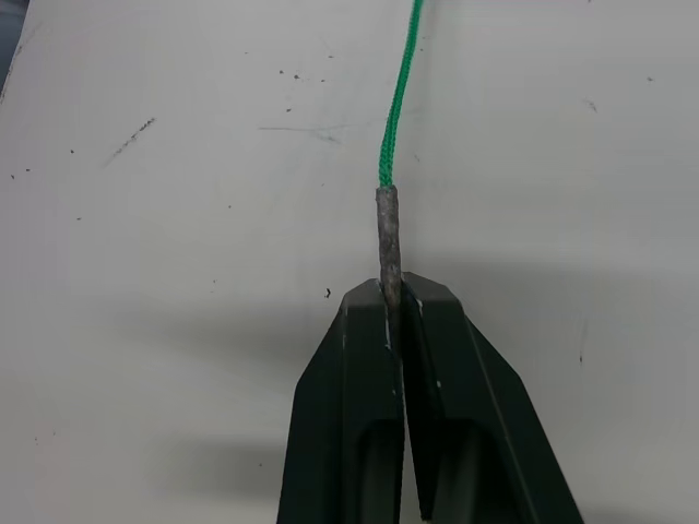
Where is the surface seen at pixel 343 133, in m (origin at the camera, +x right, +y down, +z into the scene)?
(-0.002, -0.034, 0.116)

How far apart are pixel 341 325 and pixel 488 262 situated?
49mm

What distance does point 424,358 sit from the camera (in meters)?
0.068

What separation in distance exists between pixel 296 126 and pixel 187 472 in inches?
3.66

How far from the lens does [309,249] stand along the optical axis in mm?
111

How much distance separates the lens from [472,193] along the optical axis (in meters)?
0.109

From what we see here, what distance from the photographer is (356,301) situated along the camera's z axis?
0.081 m

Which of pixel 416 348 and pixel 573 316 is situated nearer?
pixel 416 348

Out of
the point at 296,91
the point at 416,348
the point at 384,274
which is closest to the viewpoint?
the point at 416,348

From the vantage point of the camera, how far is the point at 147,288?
0.113m

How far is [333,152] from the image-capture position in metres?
0.115

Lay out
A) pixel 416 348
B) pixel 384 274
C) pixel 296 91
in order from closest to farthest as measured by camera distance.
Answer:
1. pixel 416 348
2. pixel 384 274
3. pixel 296 91

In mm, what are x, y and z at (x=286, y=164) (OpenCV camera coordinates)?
(-17, -26, 116)

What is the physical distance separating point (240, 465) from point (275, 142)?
83 millimetres

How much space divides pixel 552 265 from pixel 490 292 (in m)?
0.018

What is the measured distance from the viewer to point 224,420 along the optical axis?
10.5 cm

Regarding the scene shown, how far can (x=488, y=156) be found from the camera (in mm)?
111

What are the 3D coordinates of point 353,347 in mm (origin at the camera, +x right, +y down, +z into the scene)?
(1, 14, 69)

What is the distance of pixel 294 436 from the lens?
0.203 feet

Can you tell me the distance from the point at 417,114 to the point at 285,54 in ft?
0.140

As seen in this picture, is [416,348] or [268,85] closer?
[416,348]
